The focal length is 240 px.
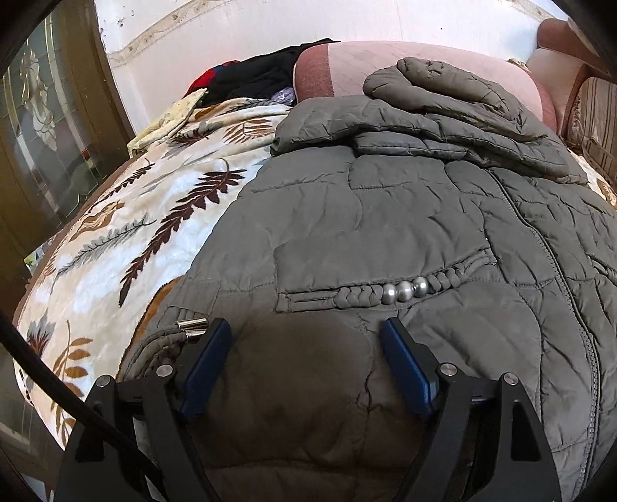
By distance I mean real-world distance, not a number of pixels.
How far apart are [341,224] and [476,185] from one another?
13.8 cm

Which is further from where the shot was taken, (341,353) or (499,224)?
(499,224)

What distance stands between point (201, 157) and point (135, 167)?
27.1 centimetres

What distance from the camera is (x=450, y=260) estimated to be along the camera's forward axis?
0.393 ft

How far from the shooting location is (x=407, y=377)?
75 mm

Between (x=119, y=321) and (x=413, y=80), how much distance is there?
45.4 centimetres

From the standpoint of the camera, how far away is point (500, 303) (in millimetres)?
91

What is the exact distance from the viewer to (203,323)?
0.115 m

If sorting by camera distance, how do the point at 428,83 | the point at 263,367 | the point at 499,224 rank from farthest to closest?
the point at 428,83
the point at 499,224
the point at 263,367

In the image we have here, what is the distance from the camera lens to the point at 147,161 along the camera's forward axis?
0.477m

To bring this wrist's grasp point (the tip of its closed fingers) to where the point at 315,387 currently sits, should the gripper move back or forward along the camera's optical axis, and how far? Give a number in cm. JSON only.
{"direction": "back", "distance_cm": 4.0}

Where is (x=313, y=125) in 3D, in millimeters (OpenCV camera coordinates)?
(8, -148, 237)

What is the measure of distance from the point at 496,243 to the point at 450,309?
2.57 inches

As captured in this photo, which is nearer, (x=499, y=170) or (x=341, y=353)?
(x=341, y=353)

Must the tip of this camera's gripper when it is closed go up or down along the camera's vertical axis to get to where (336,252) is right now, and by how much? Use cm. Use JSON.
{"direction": "up", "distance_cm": 3.8}

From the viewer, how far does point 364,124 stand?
21.2 centimetres

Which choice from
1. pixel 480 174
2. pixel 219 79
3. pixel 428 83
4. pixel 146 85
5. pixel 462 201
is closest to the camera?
pixel 462 201

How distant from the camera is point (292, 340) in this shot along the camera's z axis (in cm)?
10.7

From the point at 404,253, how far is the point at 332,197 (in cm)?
7.4

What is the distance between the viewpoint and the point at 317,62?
0.454 m

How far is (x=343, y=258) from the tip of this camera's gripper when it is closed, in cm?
4.1

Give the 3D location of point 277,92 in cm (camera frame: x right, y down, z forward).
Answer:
(-8.5, -46.7, 55.1)

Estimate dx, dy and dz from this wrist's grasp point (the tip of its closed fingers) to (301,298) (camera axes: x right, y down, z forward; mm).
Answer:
(-3, -13, -7)

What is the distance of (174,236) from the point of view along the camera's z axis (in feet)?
0.705

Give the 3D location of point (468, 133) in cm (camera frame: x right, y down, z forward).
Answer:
(17.1, -13.1, 18.1)

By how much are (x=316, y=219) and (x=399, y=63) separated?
359mm

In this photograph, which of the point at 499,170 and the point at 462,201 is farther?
the point at 499,170
